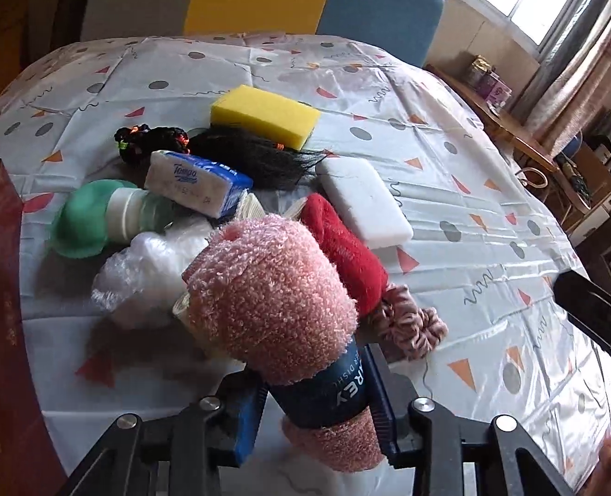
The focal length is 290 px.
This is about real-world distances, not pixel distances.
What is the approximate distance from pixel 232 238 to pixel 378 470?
0.515ft

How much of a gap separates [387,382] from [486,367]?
0.181 metres

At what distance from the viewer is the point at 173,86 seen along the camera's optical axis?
32.7 cm

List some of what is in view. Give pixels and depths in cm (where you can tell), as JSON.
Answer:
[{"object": "rolled pink towel", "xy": [276, 303], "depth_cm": 7.4}, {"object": "crumpled clear plastic bag", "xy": [147, 271]}, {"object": "red fluffy cloth", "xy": [346, 252], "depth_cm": 17.4}]

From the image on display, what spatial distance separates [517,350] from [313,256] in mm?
271

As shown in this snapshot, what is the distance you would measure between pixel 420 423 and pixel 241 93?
1.053ft

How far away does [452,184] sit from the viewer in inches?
13.72

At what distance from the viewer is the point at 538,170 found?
2.481 ft

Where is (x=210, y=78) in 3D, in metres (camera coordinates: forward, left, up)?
(0.363, 0.146, 0.263)

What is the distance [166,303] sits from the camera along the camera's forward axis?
0.127 meters

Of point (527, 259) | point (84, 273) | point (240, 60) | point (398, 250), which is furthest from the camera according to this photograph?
point (240, 60)

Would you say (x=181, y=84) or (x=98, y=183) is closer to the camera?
(x=98, y=183)

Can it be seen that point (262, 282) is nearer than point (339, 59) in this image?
Yes

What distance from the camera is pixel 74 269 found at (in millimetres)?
145

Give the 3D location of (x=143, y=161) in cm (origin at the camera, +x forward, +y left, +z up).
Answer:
(20.1, 13.4, 7.5)

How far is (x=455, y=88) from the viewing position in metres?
0.827

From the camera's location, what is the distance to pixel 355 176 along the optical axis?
9.98 inches

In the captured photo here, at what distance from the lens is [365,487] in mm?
118
